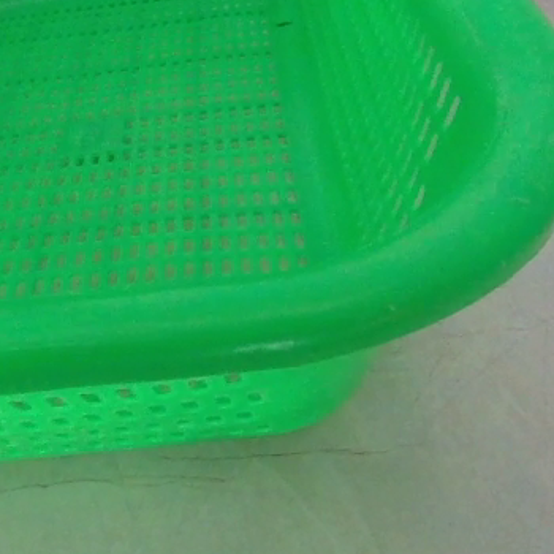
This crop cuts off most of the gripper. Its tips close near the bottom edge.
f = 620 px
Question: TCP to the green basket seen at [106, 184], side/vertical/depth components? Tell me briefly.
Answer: Shift 6.1 cm left, 0.4 cm up and 18.0 cm forward.

